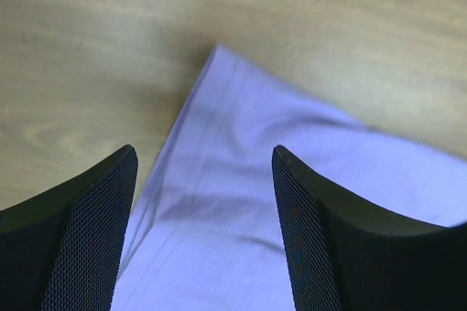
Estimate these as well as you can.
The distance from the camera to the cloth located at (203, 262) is 23.1 centimetres.
